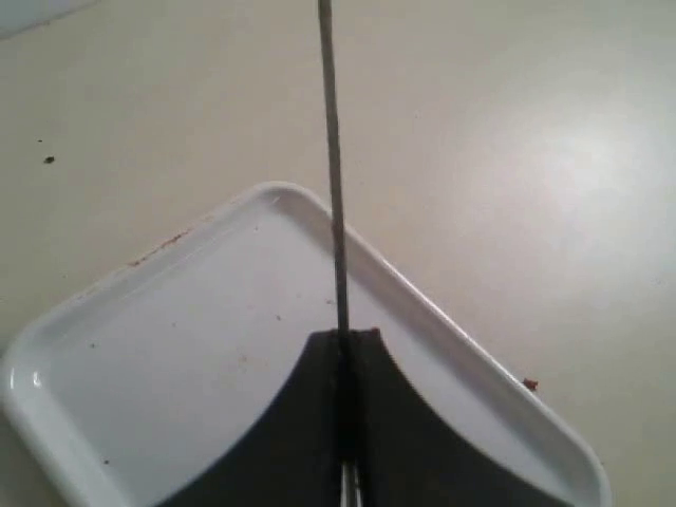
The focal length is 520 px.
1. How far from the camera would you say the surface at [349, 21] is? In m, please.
About 0.474 m from the camera.
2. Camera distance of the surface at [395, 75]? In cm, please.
Its depth is about 44.2 cm.
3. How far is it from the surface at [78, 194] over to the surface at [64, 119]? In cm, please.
The distance is about 6.3 cm.
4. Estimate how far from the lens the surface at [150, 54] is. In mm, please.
About 393 mm.
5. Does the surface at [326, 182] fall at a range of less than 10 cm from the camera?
No
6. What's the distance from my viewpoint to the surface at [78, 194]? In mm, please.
The depth is 309 mm.
